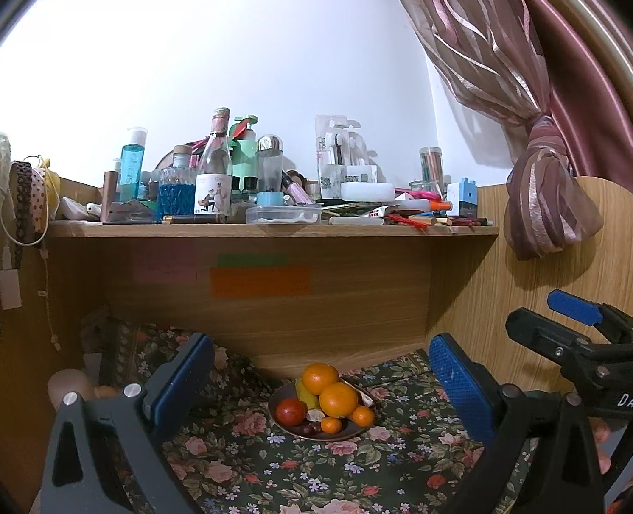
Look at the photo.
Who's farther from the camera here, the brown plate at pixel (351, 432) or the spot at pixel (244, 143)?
The spot at pixel (244, 143).
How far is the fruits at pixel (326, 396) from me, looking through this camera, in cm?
37.7 cm.
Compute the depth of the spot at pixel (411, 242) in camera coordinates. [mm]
604 mm.
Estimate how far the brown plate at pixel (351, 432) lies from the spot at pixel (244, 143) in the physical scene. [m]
0.519 m.
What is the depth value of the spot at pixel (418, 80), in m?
0.590 m.
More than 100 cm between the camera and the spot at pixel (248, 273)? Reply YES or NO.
NO.
